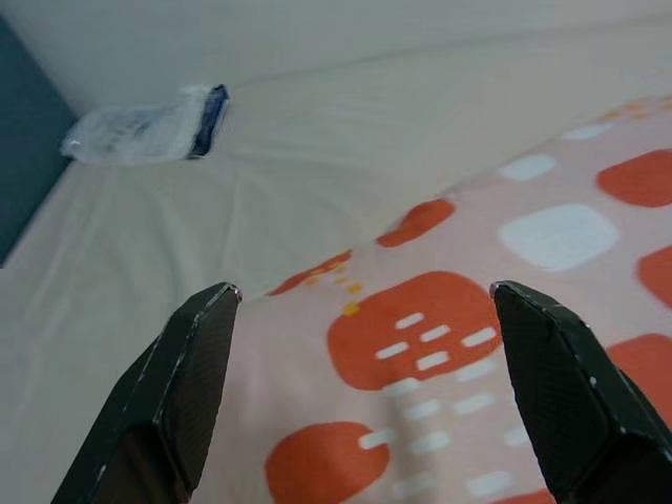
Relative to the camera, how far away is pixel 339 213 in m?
0.527

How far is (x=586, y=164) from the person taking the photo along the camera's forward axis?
278 millimetres

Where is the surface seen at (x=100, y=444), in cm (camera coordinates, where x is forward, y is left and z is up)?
(6.1, 3.5, -2.8)

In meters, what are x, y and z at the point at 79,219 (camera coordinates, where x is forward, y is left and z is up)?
(0.683, 0.424, 0.052)

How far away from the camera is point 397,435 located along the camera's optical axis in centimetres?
19.2

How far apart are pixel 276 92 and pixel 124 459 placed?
2.629 ft

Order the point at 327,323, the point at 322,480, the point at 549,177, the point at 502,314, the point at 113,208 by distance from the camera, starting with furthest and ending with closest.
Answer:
the point at 113,208 → the point at 549,177 → the point at 327,323 → the point at 322,480 → the point at 502,314

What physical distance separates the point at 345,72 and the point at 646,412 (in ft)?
2.649

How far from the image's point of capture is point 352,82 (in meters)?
0.766

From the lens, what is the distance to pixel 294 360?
23.8 centimetres

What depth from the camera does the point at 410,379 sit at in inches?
8.15

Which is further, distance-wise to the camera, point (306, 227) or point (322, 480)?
point (306, 227)

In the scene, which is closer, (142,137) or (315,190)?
(315,190)

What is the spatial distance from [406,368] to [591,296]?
98 mm

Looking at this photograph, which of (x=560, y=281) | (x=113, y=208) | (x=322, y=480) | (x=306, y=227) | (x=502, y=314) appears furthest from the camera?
(x=113, y=208)

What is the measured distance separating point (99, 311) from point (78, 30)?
0.574 metres

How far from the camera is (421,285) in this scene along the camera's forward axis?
0.794ft

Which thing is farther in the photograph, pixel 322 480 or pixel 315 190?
pixel 315 190

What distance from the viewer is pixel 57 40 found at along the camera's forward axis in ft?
2.601

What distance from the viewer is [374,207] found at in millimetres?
519

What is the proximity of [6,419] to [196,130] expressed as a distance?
51.3 cm

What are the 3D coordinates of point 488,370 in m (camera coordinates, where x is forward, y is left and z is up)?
(0.199, -0.069, -0.056)

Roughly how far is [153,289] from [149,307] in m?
0.027
